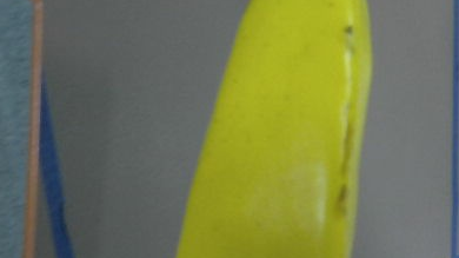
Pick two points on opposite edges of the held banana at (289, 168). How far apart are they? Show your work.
Real size ≈ 3.6 cm
Endpoints: (201, 158), (358, 176)
Apparent size = √((358 - 201)² + (176 - 158)²) = 158 px
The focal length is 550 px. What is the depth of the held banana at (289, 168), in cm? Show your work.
Depth = focal length × real size / apparent size = 550 × 3.6 / 158 = 12.5 cm
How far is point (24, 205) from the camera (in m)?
0.24
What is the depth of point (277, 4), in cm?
13.2
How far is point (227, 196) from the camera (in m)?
0.12
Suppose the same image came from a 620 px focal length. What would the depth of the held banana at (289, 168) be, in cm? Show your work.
Depth = focal length × real size / apparent size = 620 × 3.6 / 158 = 14.1 cm
